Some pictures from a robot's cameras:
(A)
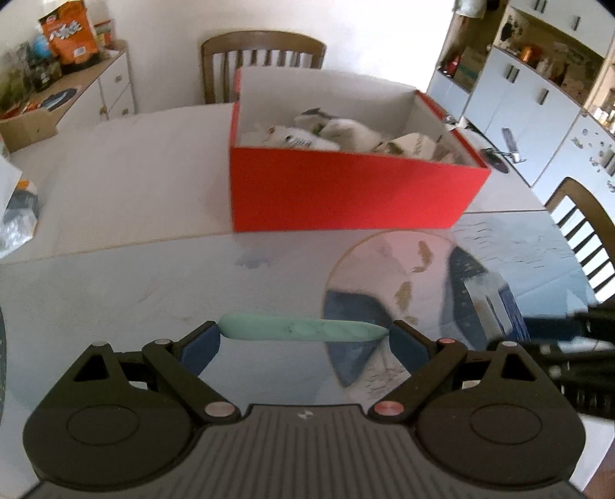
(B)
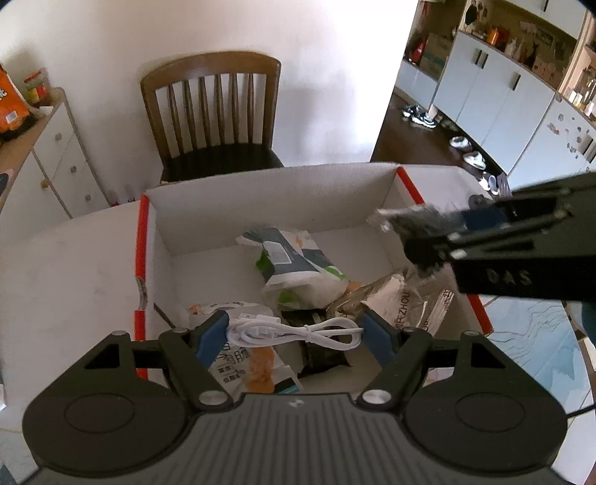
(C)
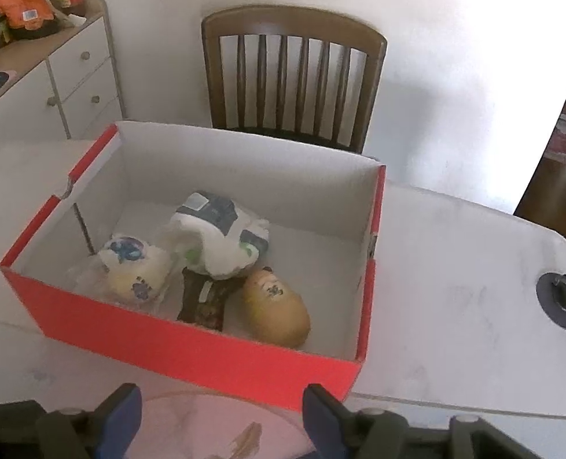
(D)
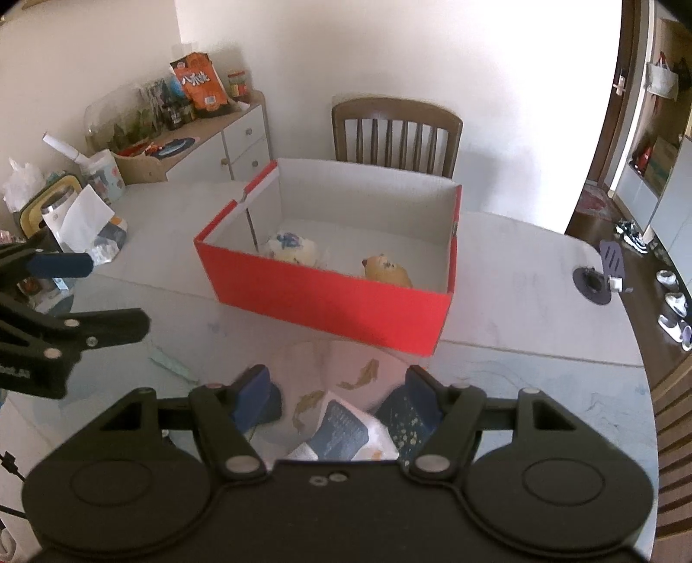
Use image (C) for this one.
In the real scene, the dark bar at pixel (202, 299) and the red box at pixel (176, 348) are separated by 6.3 cm, point to point.
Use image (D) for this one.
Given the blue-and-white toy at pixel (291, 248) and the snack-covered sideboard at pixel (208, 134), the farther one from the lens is the snack-covered sideboard.
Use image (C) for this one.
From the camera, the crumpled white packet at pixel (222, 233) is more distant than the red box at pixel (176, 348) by 4.8 cm.
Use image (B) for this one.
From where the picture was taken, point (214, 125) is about 89.4 cm away.
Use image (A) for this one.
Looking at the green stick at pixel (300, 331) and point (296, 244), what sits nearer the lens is the green stick at pixel (300, 331).
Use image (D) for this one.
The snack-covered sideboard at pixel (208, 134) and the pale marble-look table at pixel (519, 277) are 90.5 cm apart.
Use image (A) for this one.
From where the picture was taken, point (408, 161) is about 23.6 cm away.
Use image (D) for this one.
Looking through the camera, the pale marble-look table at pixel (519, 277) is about 39.6 cm away.
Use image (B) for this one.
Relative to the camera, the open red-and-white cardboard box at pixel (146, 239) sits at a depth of 21.4 cm.
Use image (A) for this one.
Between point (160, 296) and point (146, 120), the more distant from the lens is point (146, 120).
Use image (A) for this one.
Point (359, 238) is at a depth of 31.4 cm.
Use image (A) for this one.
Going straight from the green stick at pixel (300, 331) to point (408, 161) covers 18.1 cm.
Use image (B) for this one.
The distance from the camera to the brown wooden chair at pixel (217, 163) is 89.8 cm.
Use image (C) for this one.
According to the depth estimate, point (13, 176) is 48.6 cm from the camera.
